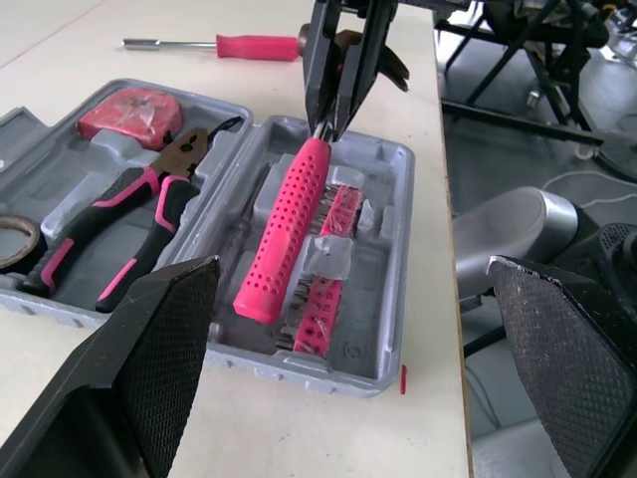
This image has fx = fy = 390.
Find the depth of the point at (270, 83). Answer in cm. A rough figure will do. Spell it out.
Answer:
Thirty-seven centimetres.
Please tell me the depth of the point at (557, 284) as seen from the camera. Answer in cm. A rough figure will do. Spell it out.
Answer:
Seven centimetres.
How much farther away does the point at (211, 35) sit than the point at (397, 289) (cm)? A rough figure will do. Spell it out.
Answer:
Twenty-three centimetres.
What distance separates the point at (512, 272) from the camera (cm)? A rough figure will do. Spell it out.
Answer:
Nine centimetres.
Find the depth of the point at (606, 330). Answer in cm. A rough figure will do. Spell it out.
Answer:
Six centimetres.
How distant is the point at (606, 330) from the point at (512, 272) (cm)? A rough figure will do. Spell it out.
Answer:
Three centimetres.
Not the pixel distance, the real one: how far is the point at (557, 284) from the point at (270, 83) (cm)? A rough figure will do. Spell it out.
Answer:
Thirty-five centimetres.
